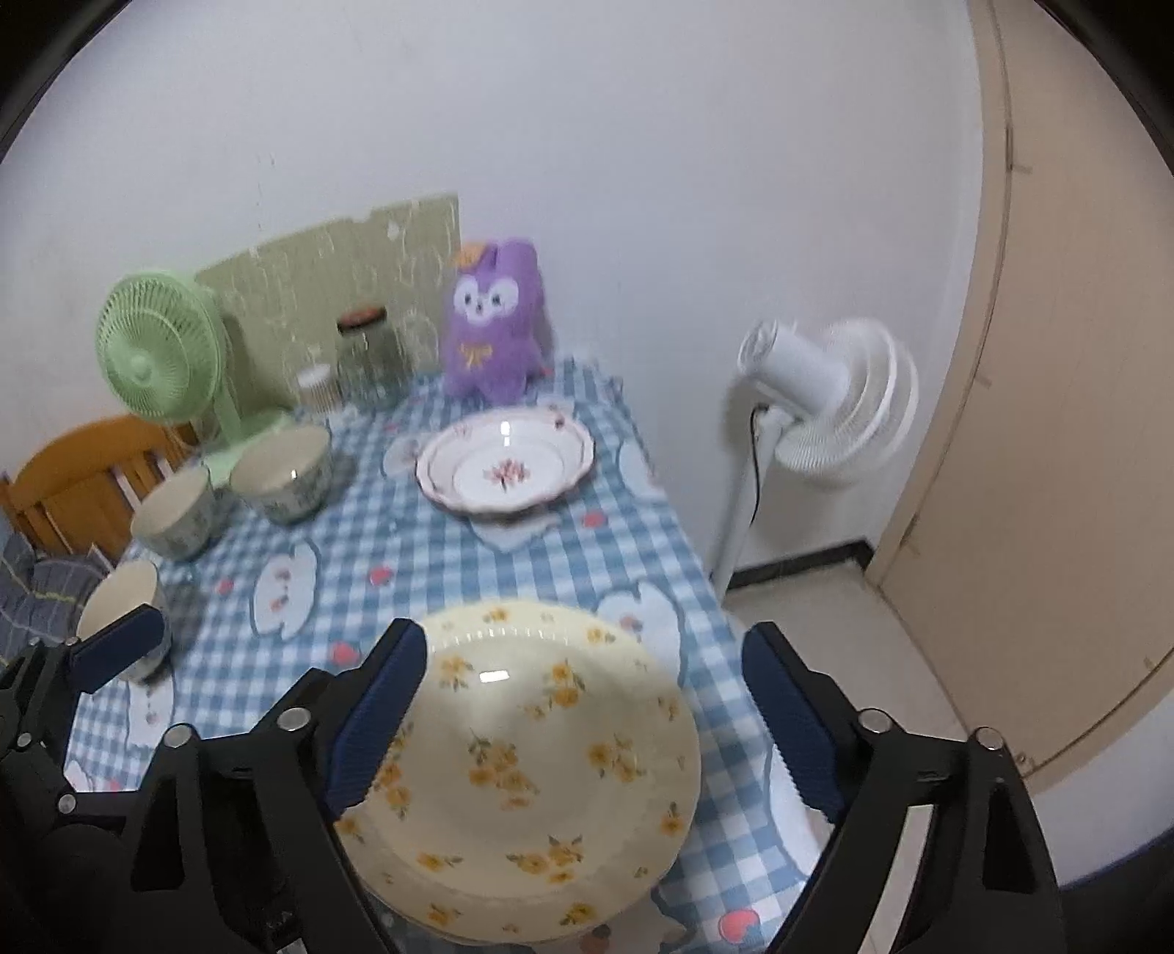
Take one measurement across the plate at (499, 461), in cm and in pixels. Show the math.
True span ≈ 17.2 cm
Edges: (419, 484), (591, 438)
Span in pixels = √((591 - 419)² + (484 - 438)²) = 178 px
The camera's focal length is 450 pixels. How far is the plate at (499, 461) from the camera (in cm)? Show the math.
Depth = focal length × true span / span in pixels = 450 × 17.2 / 178 = 43.5 cm
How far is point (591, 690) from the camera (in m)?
0.25
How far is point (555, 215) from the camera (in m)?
0.54
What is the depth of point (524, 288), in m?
0.53
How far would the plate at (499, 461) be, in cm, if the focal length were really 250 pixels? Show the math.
Depth = focal length × true span / span in pixels = 250 × 17.2 / 178 = 24.2 cm
